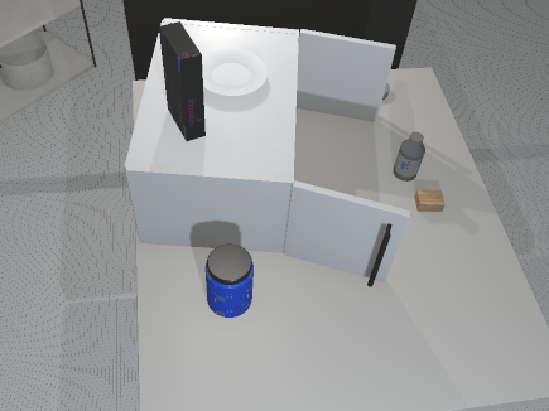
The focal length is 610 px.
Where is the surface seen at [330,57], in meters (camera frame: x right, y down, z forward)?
(0.124, -0.331, 1.380)

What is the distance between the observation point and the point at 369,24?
5.876ft

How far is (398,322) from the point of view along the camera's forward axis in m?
1.16

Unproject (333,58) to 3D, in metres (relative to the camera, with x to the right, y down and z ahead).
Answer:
(0.133, -0.329, 1.381)

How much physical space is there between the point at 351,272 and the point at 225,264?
11.36 inches

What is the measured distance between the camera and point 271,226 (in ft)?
3.86

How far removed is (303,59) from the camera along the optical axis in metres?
1.40

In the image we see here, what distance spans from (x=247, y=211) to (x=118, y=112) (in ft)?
4.50

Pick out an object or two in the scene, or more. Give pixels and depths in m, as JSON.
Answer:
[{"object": "box", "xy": [183, 80], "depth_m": 1.011}, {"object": "block", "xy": [429, 201], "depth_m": 1.324}, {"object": "bottle", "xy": [409, 158], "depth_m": 1.332}, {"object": "plate", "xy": [232, 72], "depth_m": 1.242}]

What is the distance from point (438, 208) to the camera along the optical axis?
133.0 centimetres

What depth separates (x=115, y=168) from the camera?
7.140 ft

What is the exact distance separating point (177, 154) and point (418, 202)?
546mm

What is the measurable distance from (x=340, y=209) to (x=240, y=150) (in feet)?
0.69

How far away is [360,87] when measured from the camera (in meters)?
1.43

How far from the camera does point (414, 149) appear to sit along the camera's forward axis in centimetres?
132.2
